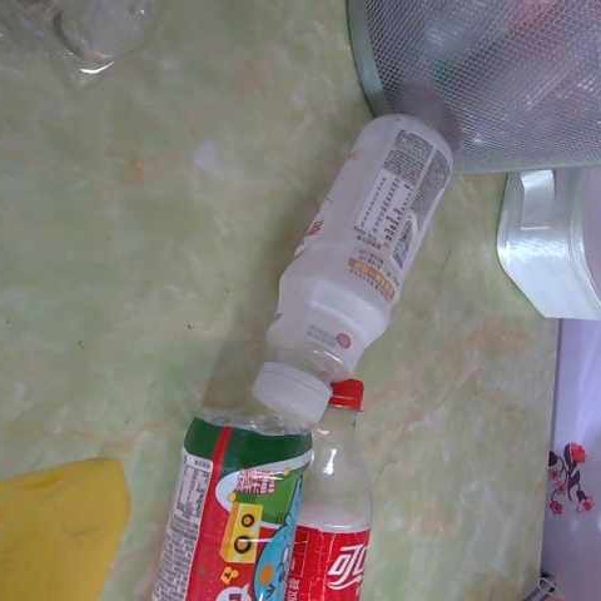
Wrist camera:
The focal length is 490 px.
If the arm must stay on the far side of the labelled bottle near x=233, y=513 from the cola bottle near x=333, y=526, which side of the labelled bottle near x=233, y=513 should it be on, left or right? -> Left.
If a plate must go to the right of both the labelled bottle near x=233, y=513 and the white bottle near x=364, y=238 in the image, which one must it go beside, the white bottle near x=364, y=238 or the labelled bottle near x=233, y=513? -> The white bottle.
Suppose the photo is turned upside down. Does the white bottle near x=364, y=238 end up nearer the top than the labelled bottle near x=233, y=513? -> No.
